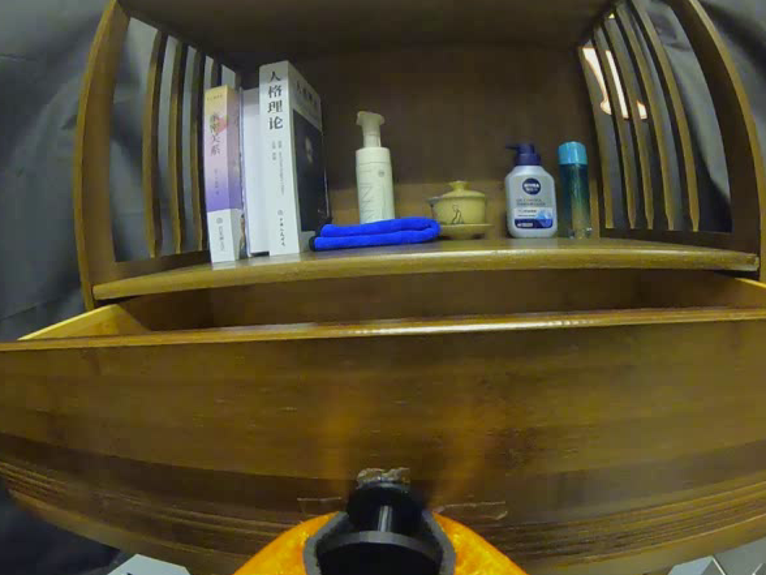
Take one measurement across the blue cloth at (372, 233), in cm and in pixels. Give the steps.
Real size ≈ 13.5 cm
Endpoints: (312, 238), (438, 228)
Size in the image = √((438 - 312)² + (238 - 228)²) = 126 px
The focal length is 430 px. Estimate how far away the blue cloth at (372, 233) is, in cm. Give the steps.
Distance = focal length · real size / size in the image = 430 · 13.5 / 126 = 46.1 cm
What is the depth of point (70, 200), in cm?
69.9
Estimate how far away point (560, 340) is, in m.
0.124
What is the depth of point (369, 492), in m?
0.137
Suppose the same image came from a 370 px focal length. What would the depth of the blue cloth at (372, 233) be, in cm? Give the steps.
Distance = focal length · real size / size in the image = 370 · 13.5 / 126 = 39.6 cm
